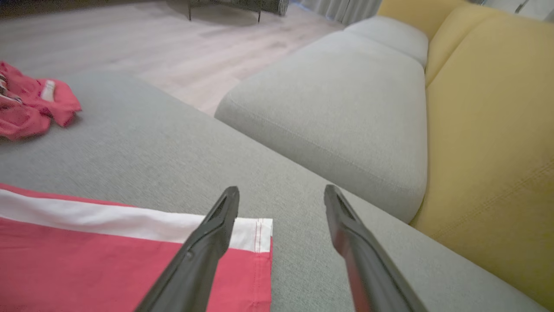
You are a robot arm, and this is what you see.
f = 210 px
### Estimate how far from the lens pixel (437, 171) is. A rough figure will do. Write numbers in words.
forty-two centimetres

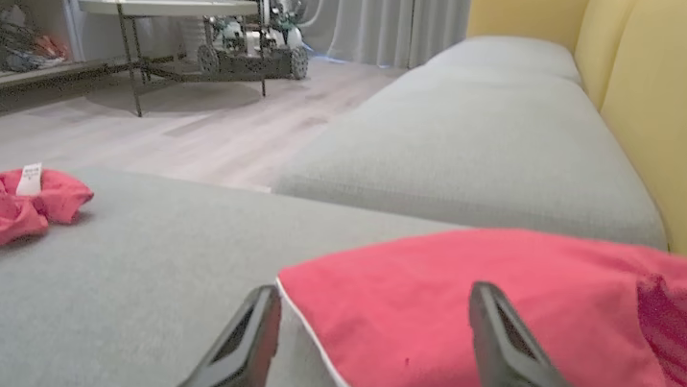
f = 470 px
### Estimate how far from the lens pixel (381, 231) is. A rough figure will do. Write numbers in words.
forty-three centimetres

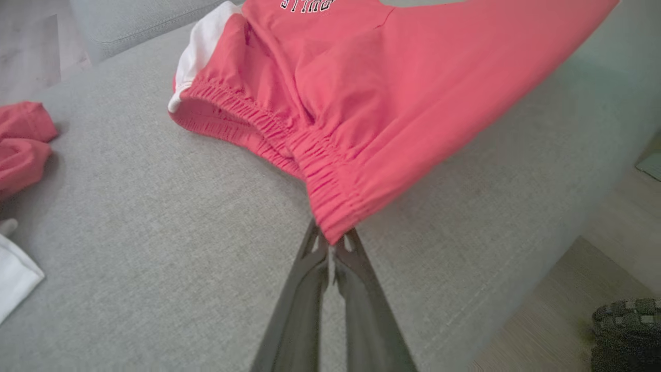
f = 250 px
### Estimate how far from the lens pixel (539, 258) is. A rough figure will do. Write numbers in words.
seventeen centimetres

